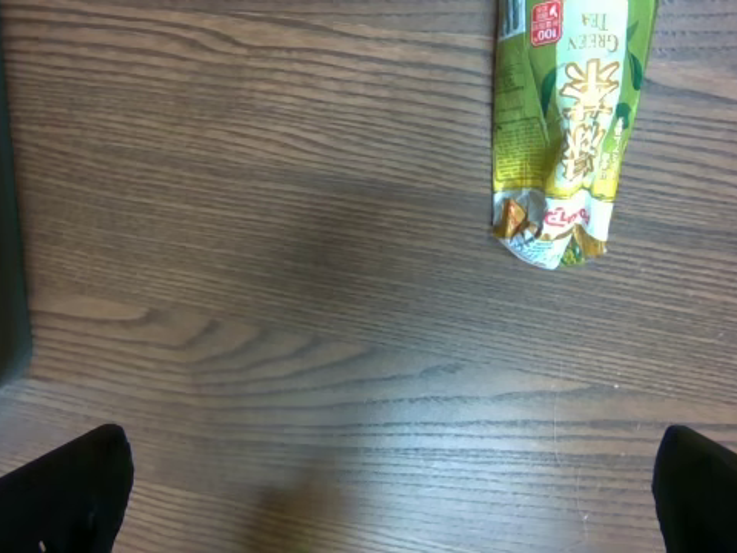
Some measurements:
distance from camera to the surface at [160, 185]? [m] 0.282 metres
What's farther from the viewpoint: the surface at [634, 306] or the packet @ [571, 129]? the surface at [634, 306]
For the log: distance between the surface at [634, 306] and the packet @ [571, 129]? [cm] 11.0 centimetres
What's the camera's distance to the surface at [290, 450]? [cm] 30.8 centimetres
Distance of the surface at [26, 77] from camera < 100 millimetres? nope
